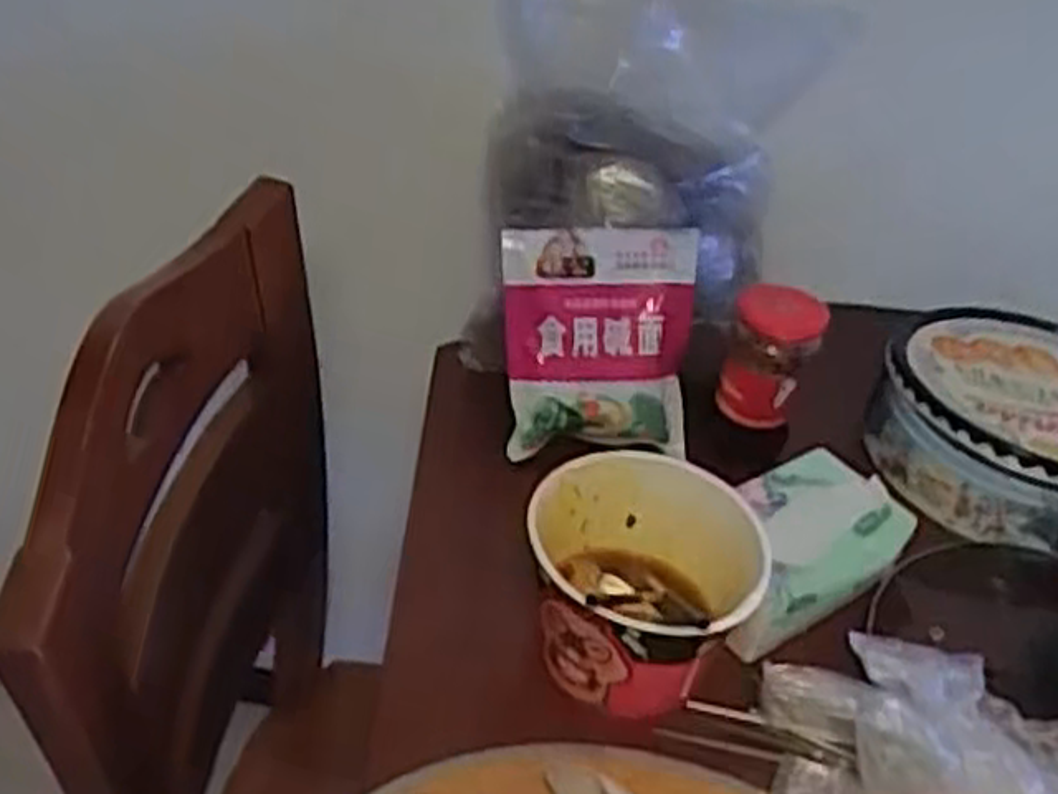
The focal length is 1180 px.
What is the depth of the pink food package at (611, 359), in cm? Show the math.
Endpoints: (598, 228), (598, 444)
Physical size ≈ 16.4 cm
Size in the image = 444 - 228 = 216 px
Distance from the camera = focal length · physical size / size in the image = 1180 · 16.4 / 216 = 89.6 cm
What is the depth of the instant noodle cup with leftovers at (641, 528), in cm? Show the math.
Endpoints: (642, 450), (642, 718)
Physical size ≈ 16.8 cm
Size in the image = 718 - 450 = 268 px
Distance from the camera = focal length · physical size / size in the image = 1180 · 16.8 / 268 = 74.0 cm
